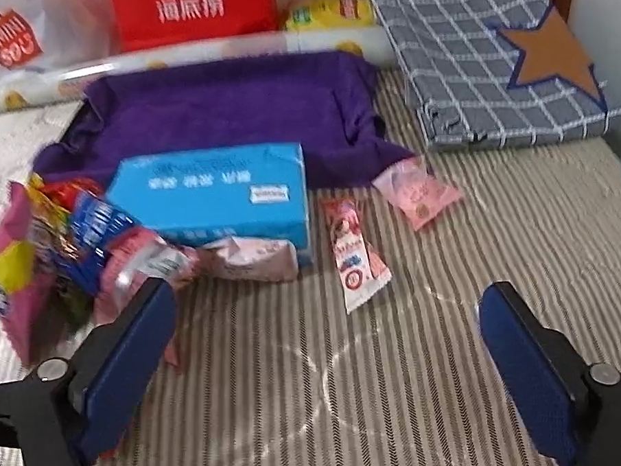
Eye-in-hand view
**Compared to the blue box at pixel 216,197, does the pink packet at pixel 418,194 lie to the left or the right in this wrist-camera image?
[A] left
[B] right**
B

**Imagine the robot picked up the pink packet at pixel 418,194 and placed it at the paper roll. Would it have moved the object closer to the camera or farther from the camera?
[A] farther
[B] closer**
A

**Which way does the paper roll need to move relative to the camera to reach the slim red-and-white packet at pixel 357,259, farther or closer?
[A] farther
[B] closer**
B

**In the photo, is the blue box at pixel 216,197 right or left of the folded checked cloth at pixel 484,60?
[A] left
[B] right**
A

**From the camera's point of view, does the folded checked cloth at pixel 484,60 need to move closer or farther to get to the slim red-and-white packet at pixel 357,259?
[A] closer
[B] farther**
A

